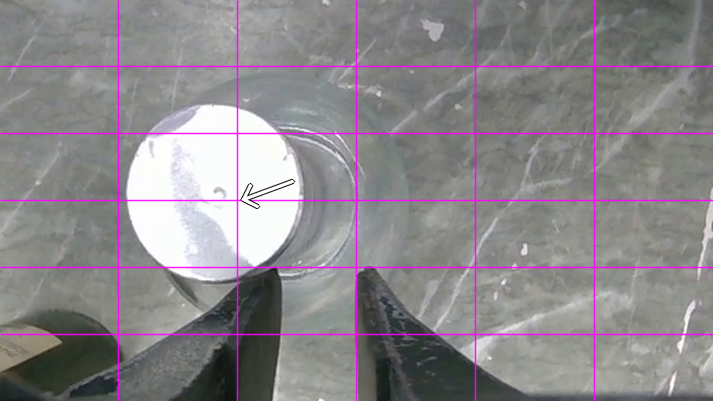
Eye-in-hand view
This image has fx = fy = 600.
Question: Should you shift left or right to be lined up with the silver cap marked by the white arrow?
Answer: Left.

